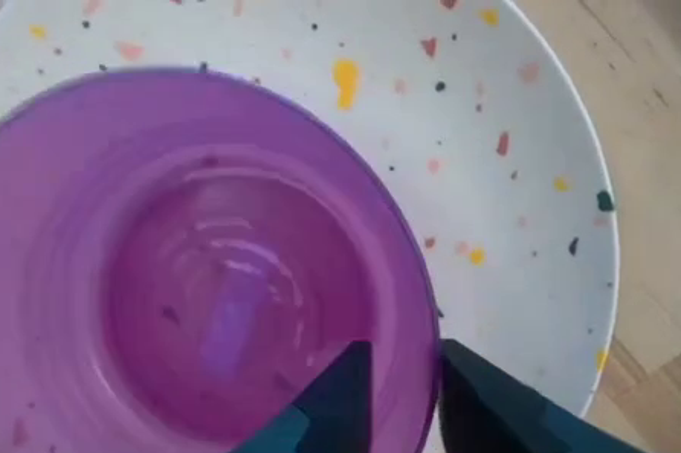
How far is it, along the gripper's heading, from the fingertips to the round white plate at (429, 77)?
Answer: Approximately 5.5 cm.
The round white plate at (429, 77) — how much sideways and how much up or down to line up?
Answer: Move 0.9 cm to the right and 6.0 cm up to align with the round white plate at (429, 77).
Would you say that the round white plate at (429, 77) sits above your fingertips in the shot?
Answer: Yes.
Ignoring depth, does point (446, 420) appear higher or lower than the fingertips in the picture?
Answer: Point (446, 420) is lower in the picture.
